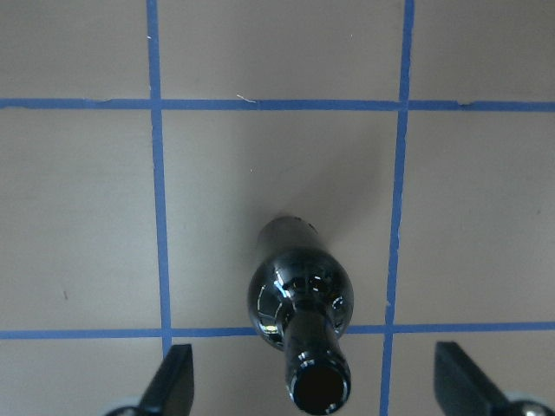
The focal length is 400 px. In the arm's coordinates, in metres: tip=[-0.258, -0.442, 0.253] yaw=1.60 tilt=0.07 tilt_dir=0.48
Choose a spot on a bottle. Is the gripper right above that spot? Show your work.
Bottle: at (299, 289)
Where the gripper would land: (294, 272)
Gap right in the picture ≈ 0.003 m
Gap up in the picture ≈ -0.009 m
Picture right, in the arm's axes = (cos(yaw), sin(yaw)) = (cos(1.60), sin(1.60)) = (-0.029, 1.000)
Picture up, in the arm's axes = (-sin(yaw), cos(yaw)) = (-1.000, -0.029)
Move = gap right × picture right + gap up × picture up = 0.003 × (-0.029, 1.000) + (-0.009) × (-1.000, -0.029) = (0.009, 0.003) m
Goal = tip + move = (-0.258, -0.442) + (0.009, 0.003) = (-0.249, -0.439) m
Distance to move = √(0.009² + 0.003²) = 0.009 m
Lined up (within 0.02 m)? 0.009 < 0.02, so yes
